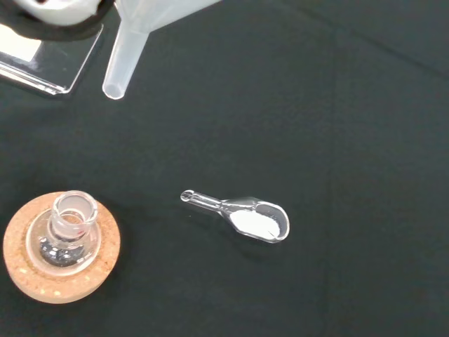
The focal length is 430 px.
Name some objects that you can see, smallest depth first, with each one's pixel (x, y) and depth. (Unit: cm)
1. clear glass flask: [64, 239]; 27.9 cm
2. glass weighing scoop: [254, 217]; 39.8 cm
3. white powder: [254, 223]; 39.9 cm
4. clear plastic tray: [52, 68]; 40.0 cm

